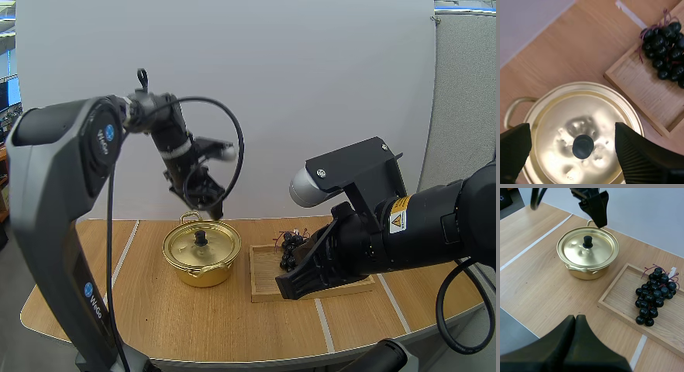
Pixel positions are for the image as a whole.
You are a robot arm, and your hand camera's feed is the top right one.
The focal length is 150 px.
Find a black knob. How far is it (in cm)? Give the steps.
Pixel: (582, 146)
Opposite edges: (583, 134), (583, 159)
Apparent size = 159 - 134 = 25 px
Real size ≈ 3.1 cm
Depth = focal length * real size / apparent size = 150 * 3.1 / 25 = 18.6 cm
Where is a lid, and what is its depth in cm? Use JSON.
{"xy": [597, 114], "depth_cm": 20.8}
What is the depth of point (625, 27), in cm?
29.8
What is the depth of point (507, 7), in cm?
29.7
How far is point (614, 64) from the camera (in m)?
0.27
